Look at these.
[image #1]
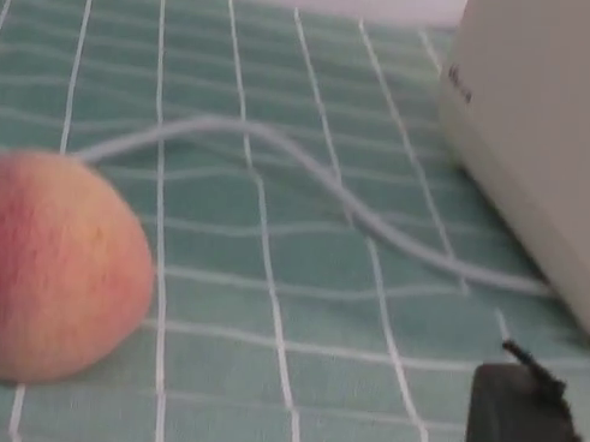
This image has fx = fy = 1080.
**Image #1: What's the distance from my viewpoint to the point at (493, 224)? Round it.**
55 centimeters

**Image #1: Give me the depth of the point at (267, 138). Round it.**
56 centimeters

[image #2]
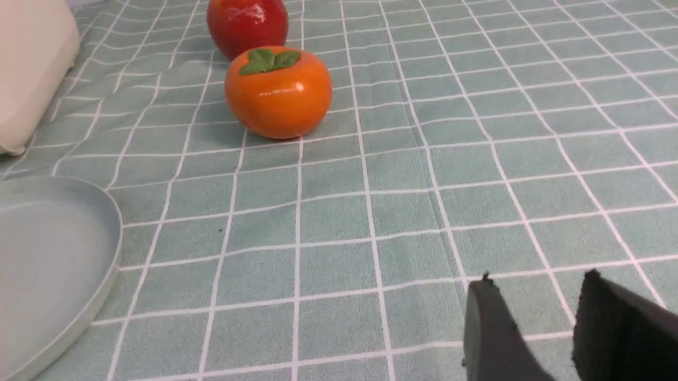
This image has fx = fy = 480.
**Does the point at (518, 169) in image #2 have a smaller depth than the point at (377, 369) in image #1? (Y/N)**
Y

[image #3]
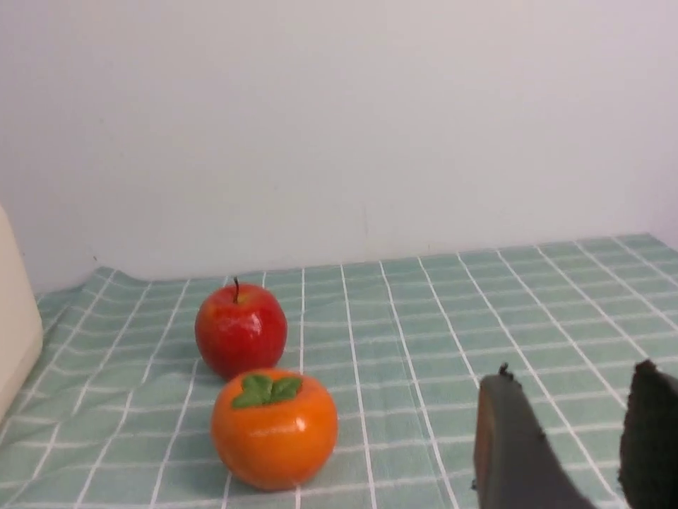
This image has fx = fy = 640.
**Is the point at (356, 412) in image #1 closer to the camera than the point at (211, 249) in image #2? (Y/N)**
N

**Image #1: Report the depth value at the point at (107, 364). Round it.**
38 centimeters

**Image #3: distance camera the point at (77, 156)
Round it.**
67 centimeters

